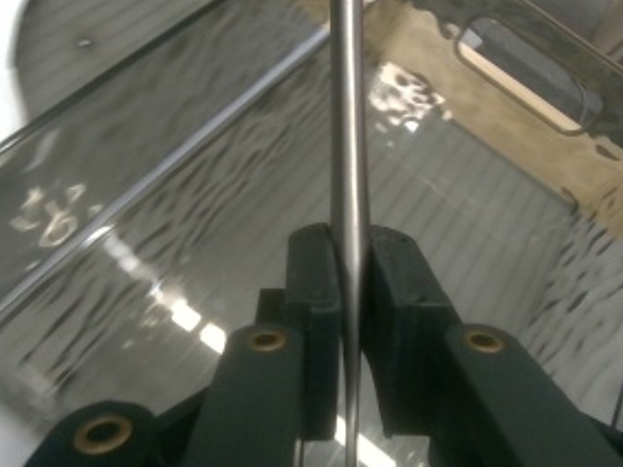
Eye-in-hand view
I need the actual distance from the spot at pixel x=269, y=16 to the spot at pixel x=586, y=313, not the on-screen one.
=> 0.192 m
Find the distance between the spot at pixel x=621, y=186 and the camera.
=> 0.256 m
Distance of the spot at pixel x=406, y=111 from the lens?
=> 0.283 m
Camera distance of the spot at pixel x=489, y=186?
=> 0.277 m
